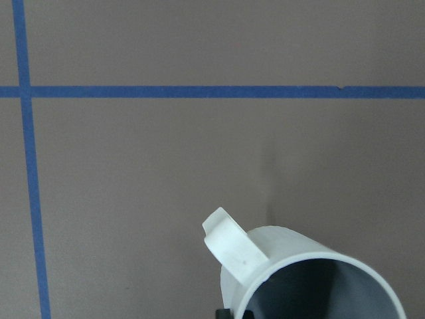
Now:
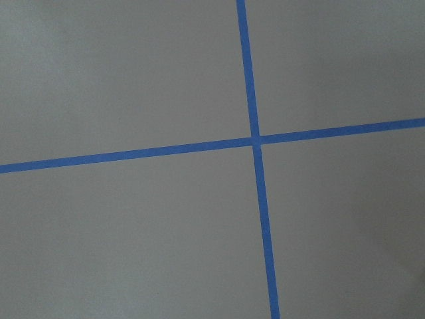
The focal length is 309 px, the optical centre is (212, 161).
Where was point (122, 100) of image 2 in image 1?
out of view
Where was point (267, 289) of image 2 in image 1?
[36, 272]
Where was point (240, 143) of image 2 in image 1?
[6, 92]
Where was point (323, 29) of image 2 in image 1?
out of view
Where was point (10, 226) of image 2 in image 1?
out of view
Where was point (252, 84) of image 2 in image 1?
[23, 11]
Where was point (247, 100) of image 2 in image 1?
[15, 34]
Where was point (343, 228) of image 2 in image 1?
[128, 214]
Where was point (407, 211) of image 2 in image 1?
[207, 204]
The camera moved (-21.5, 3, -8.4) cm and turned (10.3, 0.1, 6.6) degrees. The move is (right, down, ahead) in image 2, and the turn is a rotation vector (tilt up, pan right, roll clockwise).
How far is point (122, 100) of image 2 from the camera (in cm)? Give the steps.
Match in image 1: out of view, so can't triangulate
Depth: about 36.5 cm
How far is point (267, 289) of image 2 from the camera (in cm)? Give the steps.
Match in image 1: (36, 272)
Lens distortion: small
Corrected for the turn = (36, 272) rotated by (-10.3, -0.1, -6.6) degrees = (37, 362)
Shift in x = 37 - 267 = -230 px
Pixels from centre = 37 - 212 = -175 px
Depth = (focal length * move right - pixels from centre * move ahead) / shift = (309 * (-21.5) - (-175) * (-8.4)) / (-230) = (-6643.5 - 1470) / (-230) = -8113.5 / (-230) = 35.3 cm
